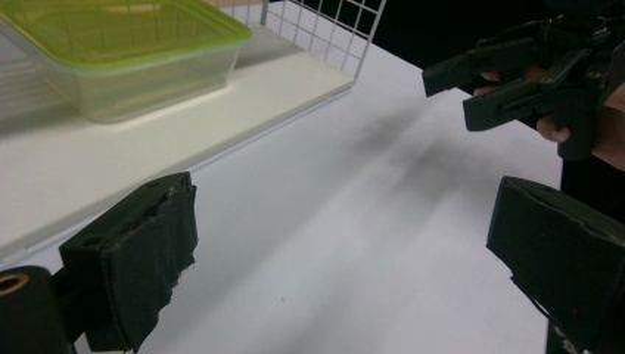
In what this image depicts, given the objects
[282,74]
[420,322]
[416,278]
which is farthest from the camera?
[282,74]

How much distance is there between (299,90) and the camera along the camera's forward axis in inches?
12.88

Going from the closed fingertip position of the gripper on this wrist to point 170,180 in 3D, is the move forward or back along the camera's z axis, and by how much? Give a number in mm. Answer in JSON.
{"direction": "back", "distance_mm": 27}

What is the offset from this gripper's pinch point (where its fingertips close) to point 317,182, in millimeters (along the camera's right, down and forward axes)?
(-6, -4, 144)

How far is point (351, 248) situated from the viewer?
219 millimetres

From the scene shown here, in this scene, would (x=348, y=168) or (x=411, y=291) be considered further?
(x=348, y=168)

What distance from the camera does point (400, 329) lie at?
0.609ft

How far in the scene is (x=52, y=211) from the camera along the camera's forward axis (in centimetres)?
16.7

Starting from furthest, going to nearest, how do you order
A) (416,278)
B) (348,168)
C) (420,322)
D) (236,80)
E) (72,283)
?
(236,80), (348,168), (416,278), (420,322), (72,283)

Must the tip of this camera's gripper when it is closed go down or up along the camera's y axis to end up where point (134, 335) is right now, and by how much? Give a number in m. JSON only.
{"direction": "down", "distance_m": 0.024}

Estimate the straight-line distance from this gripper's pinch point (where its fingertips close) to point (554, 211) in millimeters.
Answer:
62

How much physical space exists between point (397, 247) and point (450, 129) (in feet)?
0.717

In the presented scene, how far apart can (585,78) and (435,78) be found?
4.03 inches

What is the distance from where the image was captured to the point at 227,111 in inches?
10.62

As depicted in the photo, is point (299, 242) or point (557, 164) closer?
point (299, 242)

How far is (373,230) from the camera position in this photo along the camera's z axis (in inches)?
9.30

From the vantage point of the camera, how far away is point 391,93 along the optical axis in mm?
413

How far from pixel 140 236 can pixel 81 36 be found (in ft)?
0.933

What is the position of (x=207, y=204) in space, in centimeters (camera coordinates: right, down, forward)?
(-7.1, 1.8, 21.4)

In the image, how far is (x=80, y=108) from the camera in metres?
0.214

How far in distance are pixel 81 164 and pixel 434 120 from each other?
357mm

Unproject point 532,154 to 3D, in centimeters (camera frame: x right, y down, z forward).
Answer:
(27.5, -2.9, 39.6)

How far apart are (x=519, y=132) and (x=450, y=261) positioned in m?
0.297

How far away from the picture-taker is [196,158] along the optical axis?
8.98 inches

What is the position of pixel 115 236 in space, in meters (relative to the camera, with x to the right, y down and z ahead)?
(-0.038, 0.011, 0.061)

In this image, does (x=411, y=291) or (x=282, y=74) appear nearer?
(x=411, y=291)
